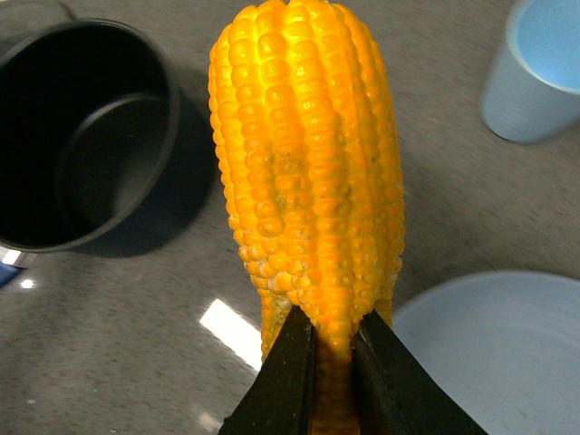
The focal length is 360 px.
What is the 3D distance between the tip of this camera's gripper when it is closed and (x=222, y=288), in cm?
19.5

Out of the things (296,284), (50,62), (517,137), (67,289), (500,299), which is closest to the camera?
(296,284)

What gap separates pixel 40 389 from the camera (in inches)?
11.58

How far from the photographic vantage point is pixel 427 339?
231mm

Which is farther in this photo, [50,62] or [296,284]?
[50,62]

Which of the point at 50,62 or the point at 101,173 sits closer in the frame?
the point at 50,62

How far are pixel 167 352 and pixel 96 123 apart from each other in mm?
221

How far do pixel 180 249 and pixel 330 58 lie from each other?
242 millimetres

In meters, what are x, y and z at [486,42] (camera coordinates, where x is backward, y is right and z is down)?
(-0.292, 0.160, -0.147)

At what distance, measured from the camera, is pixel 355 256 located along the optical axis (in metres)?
0.087

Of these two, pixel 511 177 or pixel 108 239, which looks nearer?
pixel 108 239

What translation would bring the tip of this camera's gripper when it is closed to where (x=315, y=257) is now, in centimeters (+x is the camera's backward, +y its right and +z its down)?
(1.4, -0.2, -1.4)

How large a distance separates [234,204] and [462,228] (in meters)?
0.213

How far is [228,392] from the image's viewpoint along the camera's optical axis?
0.264m

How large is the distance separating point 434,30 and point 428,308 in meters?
0.232

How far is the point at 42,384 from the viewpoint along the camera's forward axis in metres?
0.295

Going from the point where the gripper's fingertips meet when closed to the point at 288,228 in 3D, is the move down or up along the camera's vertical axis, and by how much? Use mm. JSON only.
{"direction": "up", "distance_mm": 21}

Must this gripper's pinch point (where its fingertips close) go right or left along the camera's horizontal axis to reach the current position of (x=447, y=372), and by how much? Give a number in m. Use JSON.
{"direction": "right", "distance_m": 0.094}

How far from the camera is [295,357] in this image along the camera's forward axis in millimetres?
74

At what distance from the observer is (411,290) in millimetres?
255

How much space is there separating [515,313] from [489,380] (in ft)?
0.151

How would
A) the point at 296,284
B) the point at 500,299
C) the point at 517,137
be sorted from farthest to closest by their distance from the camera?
the point at 517,137 > the point at 500,299 > the point at 296,284

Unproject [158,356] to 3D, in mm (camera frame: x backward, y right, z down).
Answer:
(-281, -104, 106)

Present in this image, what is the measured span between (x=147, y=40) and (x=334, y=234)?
23.1 centimetres

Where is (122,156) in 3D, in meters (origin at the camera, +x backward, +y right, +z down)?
(-0.325, -0.152, -0.059)

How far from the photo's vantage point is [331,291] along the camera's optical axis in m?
0.085

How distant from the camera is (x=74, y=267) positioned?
315 mm
